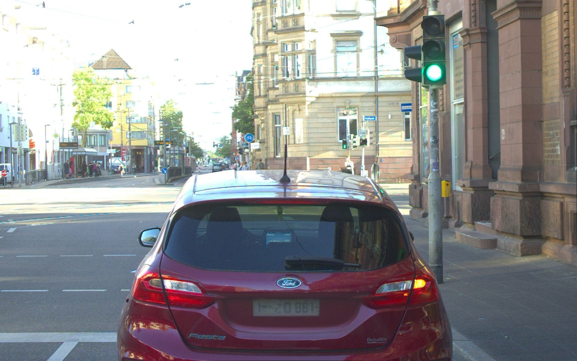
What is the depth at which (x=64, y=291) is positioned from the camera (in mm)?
12150

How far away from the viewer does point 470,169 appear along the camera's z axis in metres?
19.7

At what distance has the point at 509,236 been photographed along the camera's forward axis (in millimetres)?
15412

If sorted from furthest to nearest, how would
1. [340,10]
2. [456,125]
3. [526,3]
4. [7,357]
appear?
[340,10] → [456,125] → [526,3] → [7,357]

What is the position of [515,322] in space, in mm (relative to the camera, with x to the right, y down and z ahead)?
(2048, 1289, 9204)

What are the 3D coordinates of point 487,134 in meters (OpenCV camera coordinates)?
(3.34, -0.70, 17.12)

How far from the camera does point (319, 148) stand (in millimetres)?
62711

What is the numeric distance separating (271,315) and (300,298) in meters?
0.16

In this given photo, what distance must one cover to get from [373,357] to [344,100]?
191 feet

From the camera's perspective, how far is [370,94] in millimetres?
62225

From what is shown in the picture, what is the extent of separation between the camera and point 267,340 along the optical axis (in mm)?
4684

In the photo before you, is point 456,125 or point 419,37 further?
point 419,37

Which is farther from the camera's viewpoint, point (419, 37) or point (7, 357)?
point (419, 37)

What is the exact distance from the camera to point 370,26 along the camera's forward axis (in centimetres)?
6227

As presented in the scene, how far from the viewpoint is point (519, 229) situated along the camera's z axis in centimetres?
1468

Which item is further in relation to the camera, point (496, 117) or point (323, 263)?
point (496, 117)

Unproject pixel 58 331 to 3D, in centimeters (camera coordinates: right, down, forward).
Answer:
(-208, 139, 937)

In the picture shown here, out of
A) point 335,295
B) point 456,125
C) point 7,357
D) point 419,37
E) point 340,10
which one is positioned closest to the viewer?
point 335,295

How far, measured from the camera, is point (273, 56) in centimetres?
7717

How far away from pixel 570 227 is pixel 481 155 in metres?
4.01

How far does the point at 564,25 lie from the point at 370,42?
4900 centimetres

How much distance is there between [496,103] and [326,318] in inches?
511

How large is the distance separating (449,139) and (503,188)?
4385 millimetres
